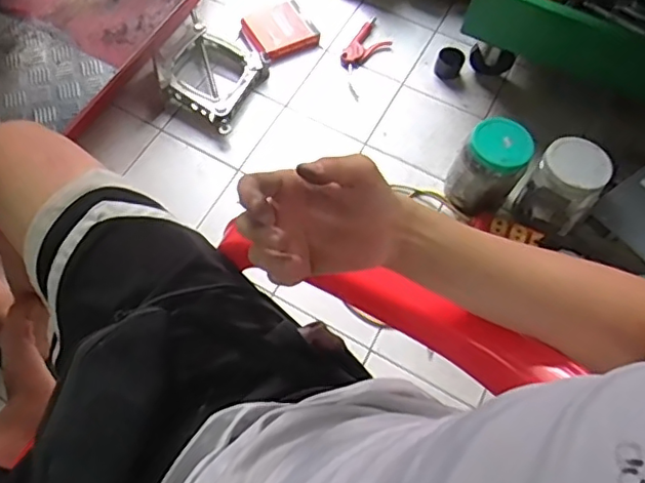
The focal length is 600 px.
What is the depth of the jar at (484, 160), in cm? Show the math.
Endpoints: (516, 121), (461, 212)
Real span: about 20.3 cm
Apparent span = sqrt((516 - 461)^2 + (212 - 121)^2) = 106 px
Distance = focal length * real span / apparent span = 600 * 20.3 / 106 = 114.9 cm
